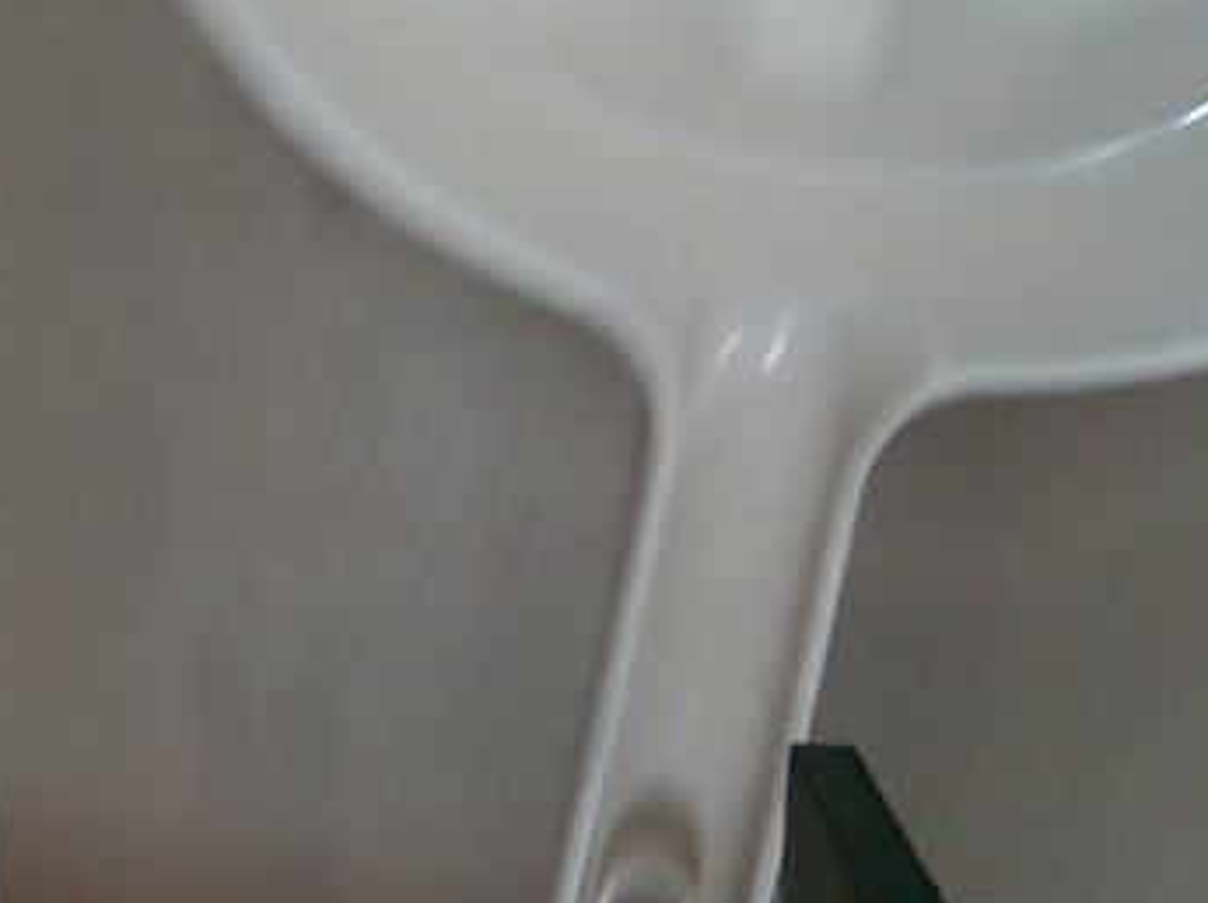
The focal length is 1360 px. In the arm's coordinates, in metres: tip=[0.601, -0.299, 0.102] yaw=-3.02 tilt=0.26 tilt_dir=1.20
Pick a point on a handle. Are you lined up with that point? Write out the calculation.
Handle: pixel (726, 645)
Where the gripper would land: (485, 467)
Error right in the picture ~ 0.046 m
Error up in the picture ~ -0.023 m
Picture right, in the arm's axes = (cos(yaw), sin(yaw)) = (cos(-3.02), sin(-3.02)) = (-0.993, -0.121)
Picture up, in the arm's axes = (-sin(yaw), cos(yaw)) = (0.121, -0.993)
Move = error right * picture right + error up * picture up = 0.046 * (-0.993, -0.121) + (-0.023) * (0.121, -0.993) = (-0.048, 0.017) m
Target = tip + move = (0.601, -0.299) + (-0.048, 0.017) = (0.553, -0.282) m
Length of the move = sqrt((-0.048)**2 + 0.017**2) = 0.051 m
Lined up (within 0.02 m)? 0.051 >= 0.02, so no
